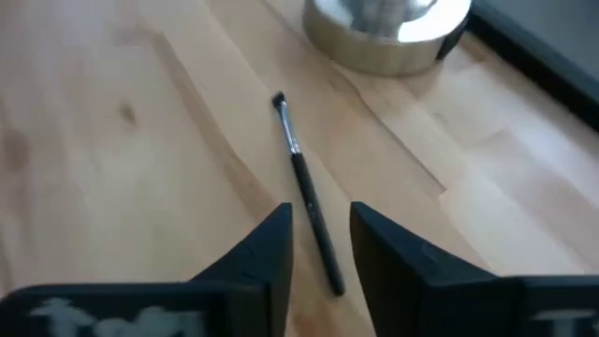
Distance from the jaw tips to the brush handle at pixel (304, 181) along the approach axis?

0.071 meters.

